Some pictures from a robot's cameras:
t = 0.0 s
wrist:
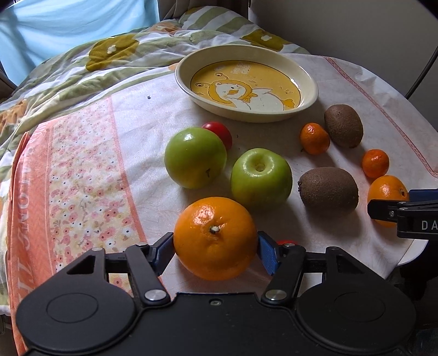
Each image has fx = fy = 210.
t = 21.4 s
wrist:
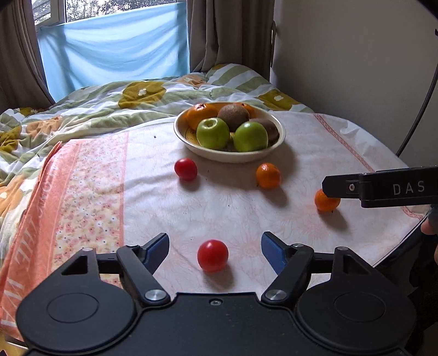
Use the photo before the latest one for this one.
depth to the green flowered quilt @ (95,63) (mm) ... 647
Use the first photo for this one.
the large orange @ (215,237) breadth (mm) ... 57
